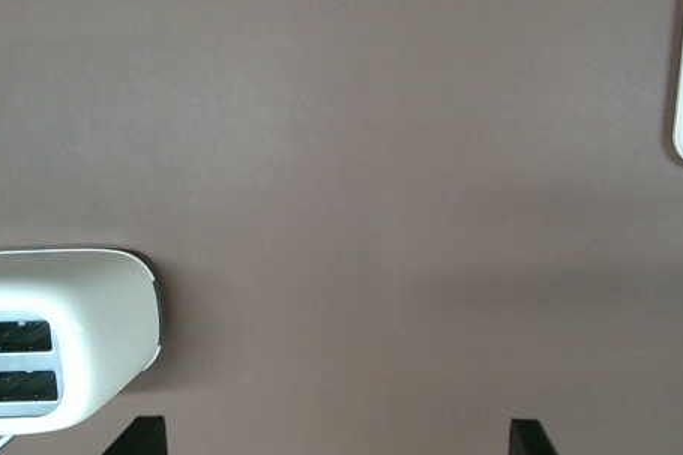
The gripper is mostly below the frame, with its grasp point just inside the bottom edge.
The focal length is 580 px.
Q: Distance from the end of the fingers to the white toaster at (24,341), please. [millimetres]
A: 434
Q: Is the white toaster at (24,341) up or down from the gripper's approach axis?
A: down
